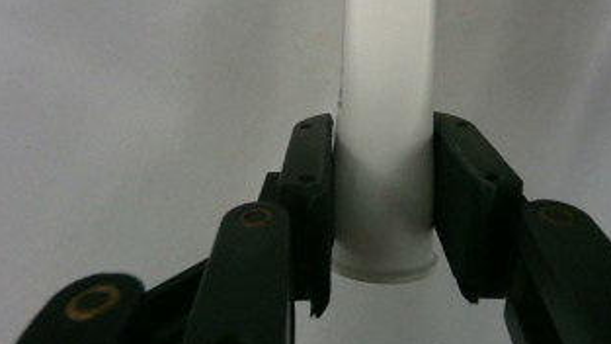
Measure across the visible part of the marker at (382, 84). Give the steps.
Actual size ~ 1.6 cm
Edge pixels: (340, 84), (430, 84)
Size in the image = 430 - 340 = 90 px
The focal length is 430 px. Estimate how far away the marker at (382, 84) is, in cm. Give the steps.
Distance from the camera = focal length * actual size / size in the image = 430 * 1.6 / 90 = 7.6 cm
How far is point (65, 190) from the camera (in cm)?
15.3
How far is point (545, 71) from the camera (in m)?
0.173
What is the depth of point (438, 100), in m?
0.168
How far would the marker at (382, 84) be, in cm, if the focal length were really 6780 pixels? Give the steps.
Distance from the camera = focal length * actual size / size in the image = 6780 * 1.6 / 90 = 120.5 cm
